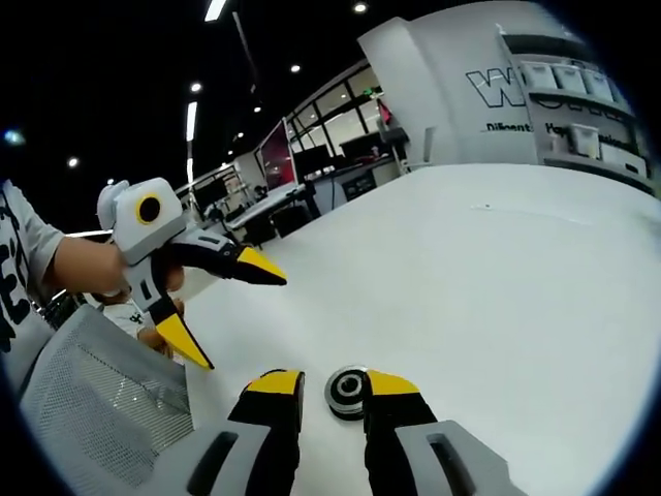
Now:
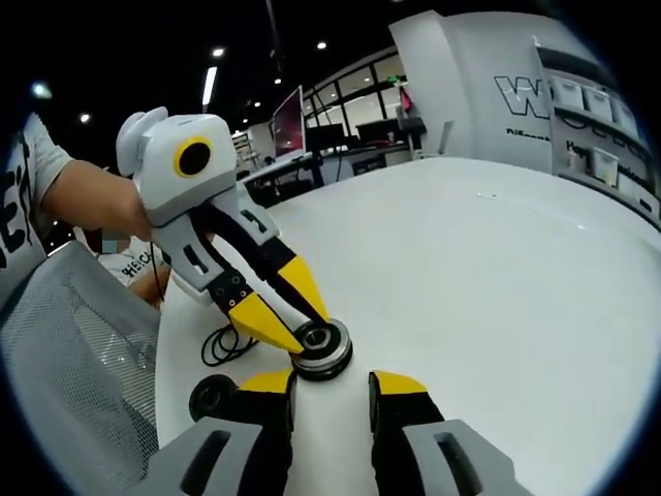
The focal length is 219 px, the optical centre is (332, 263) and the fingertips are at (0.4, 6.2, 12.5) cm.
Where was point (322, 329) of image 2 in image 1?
[354, 376]
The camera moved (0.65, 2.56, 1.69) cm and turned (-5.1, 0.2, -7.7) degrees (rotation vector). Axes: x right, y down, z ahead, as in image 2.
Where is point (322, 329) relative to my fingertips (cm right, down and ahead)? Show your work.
Same point in image 1: (354, 376)
Lens distortion: too large to triangulate
Estimated depth ≈ 14.0 cm
Right of the camera ≈ -0.6 cm
Down from the camera ≈ 4.4 cm
From the fingertips = (right, down, depth) - fingertips = (-0.6, 4.4, 14.0) - (0.4, 6.2, 12.5) = (-1.0, -1.8, 1.5) cm
Would closing now pinch that exact spot? no
